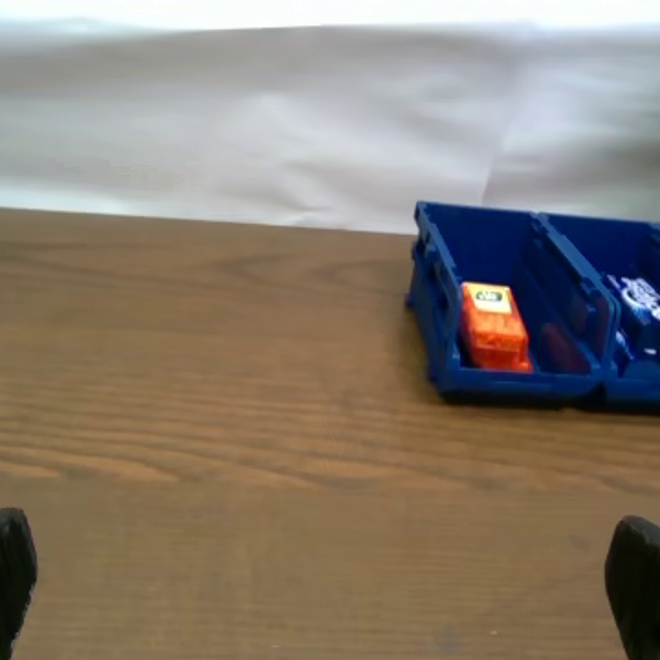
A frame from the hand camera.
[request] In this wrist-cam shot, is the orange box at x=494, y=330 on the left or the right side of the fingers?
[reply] That's right.
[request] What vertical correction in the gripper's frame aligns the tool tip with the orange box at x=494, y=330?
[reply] Shift 10.1 cm down.
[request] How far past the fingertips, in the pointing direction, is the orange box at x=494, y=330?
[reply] Still 28.8 cm.
